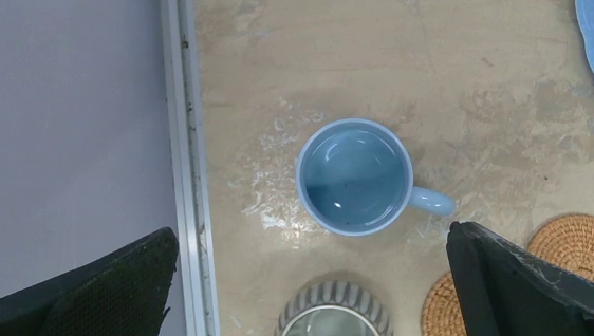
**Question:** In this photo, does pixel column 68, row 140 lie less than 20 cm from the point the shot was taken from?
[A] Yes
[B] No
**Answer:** [B]

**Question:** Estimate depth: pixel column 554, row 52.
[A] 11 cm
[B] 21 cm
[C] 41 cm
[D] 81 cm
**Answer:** [C]

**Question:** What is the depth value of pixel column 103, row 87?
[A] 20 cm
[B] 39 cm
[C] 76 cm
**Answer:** [B]

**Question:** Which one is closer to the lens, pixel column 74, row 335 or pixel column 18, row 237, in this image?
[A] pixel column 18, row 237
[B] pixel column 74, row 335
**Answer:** [B]

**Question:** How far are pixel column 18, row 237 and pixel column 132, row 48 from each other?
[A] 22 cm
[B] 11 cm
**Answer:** [A]

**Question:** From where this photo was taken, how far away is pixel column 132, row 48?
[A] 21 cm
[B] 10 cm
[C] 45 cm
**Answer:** [C]

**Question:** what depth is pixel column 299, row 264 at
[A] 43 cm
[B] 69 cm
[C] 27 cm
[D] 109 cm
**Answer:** [A]

